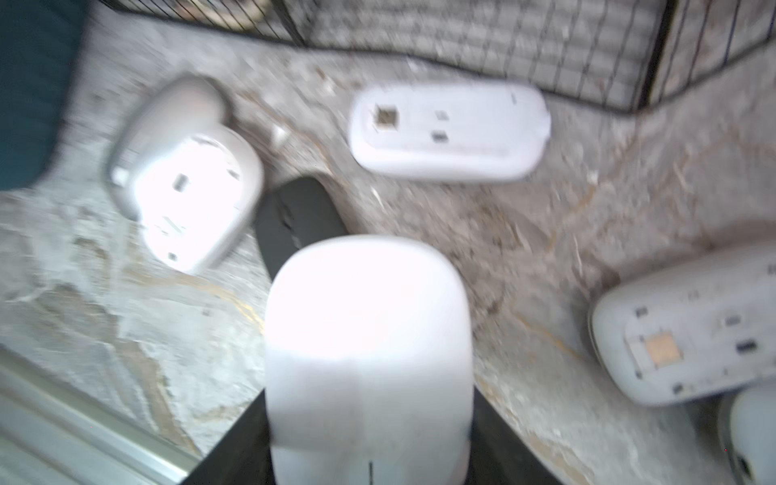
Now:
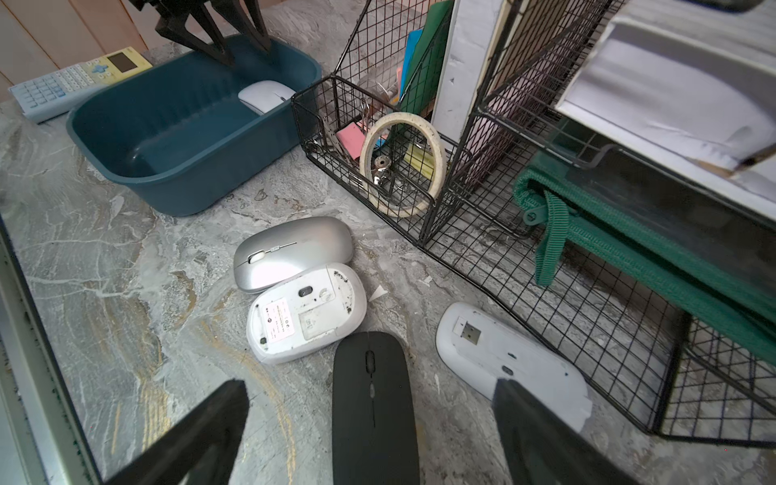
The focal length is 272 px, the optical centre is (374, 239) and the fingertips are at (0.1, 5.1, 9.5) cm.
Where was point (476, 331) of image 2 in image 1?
[392, 112]
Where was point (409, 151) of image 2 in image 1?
out of view
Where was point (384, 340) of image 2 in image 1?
[299, 185]
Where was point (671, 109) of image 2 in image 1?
out of view
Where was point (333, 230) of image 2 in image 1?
[191, 92]
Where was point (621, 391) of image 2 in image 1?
[595, 81]
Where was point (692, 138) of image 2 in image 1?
out of view
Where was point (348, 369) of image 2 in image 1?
[269, 233]
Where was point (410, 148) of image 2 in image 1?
out of view
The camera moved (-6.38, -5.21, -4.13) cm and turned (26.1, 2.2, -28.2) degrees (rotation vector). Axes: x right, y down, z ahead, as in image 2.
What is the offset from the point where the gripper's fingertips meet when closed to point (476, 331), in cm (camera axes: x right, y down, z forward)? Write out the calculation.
Match in image 1: (392, 112)
Lens distortion: small, but non-square pixels can throw off triangulation
Depth by eye ≈ 21.6 cm
Right of the camera ≈ 8.2 cm
Down from the camera ≈ 6.8 cm
From the fingertips = (right, down, depth) - fingertips = (8.2, 6.8, 21.6) - (0.1, 5.1, 9.5) = (8.1, 1.7, 12.1) cm
Would closing now pinch that exact spot? no
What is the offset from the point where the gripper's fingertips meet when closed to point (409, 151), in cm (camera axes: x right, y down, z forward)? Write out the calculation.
Match in image 1: out of view, so can't triangulate
Depth by eye ≈ 31.4 cm
Right of the camera ≈ 4.1 cm
Down from the camera ≈ -9.4 cm
From the fingertips = (right, down, depth) - fingertips = (4.1, -9.4, 31.4) - (0.1, 5.1, 9.5) = (4.0, -14.5, 21.9) cm
Would closing now pinch that exact spot? no
